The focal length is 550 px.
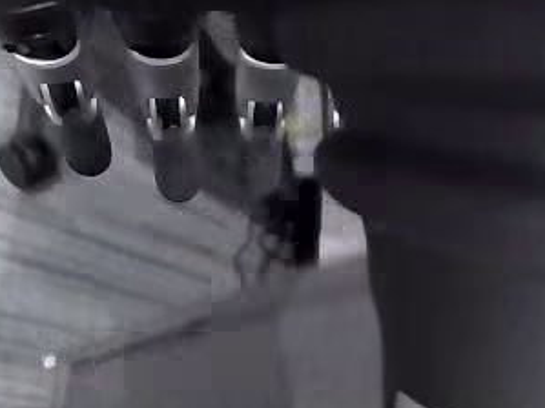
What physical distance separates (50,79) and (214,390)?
6.94 inches

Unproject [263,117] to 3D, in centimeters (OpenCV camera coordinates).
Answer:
(-0.3, -2.3, 15.2)

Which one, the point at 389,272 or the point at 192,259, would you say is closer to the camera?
the point at 389,272

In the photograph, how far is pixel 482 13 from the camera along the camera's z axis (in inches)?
1.73

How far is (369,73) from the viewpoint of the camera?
0.051 m

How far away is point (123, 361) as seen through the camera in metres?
0.332

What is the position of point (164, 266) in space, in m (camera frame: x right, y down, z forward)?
(-0.149, 0.088, 0.750)

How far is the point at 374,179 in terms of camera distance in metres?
0.053

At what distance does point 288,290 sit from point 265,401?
0.158ft

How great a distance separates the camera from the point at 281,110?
0.520 ft

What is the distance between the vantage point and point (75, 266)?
666 millimetres

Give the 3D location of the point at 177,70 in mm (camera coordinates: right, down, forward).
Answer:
(-24, -33, 143)

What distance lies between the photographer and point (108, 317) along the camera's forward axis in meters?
0.672

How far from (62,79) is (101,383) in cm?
27.4

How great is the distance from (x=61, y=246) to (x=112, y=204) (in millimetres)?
90

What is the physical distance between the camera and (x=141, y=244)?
2.411 ft

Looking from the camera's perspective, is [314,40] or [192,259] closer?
[314,40]

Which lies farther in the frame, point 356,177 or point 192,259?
point 192,259

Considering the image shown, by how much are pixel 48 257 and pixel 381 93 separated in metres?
0.662

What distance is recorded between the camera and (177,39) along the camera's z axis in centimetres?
12.1
